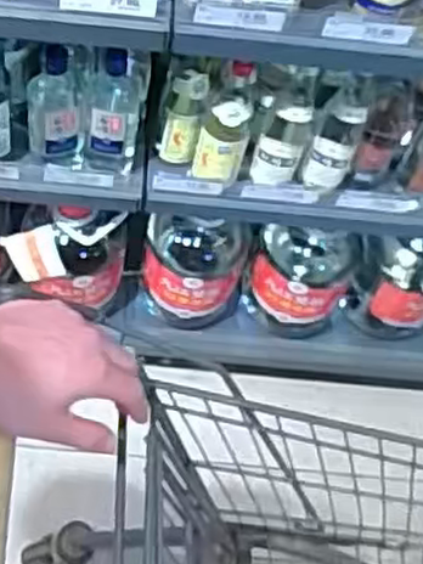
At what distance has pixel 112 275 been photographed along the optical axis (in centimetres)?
141.6

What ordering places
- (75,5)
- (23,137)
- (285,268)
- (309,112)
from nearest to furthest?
(75,5) < (309,112) < (23,137) < (285,268)

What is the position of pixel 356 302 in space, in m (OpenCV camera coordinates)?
(0.255, 0.029, 1.562)

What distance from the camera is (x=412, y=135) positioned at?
1.220 m

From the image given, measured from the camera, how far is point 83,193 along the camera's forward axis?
47.25 inches

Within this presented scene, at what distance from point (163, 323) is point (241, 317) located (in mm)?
147

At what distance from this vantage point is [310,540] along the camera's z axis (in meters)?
1.123

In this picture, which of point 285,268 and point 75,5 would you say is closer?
point 75,5

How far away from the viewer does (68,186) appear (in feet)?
3.903

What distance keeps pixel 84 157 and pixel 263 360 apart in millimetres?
554

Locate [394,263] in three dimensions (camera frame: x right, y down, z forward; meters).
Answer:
(0.295, -0.036, 1.424)

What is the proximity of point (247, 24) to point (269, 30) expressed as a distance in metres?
0.027

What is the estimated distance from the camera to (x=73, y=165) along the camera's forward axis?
3.902 ft

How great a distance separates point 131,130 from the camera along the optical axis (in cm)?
113.7

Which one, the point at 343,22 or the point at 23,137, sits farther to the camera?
the point at 23,137

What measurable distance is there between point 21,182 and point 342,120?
1.492 ft

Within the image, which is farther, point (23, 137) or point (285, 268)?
point (285, 268)

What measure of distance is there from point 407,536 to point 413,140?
511mm

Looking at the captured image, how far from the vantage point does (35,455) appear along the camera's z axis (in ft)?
5.048

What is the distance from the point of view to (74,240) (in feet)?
4.303

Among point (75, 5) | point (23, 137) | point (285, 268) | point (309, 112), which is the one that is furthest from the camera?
point (285, 268)

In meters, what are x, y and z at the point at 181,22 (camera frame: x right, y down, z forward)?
(-0.032, -0.294, 0.928)

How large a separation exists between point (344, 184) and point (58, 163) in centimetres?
41.2
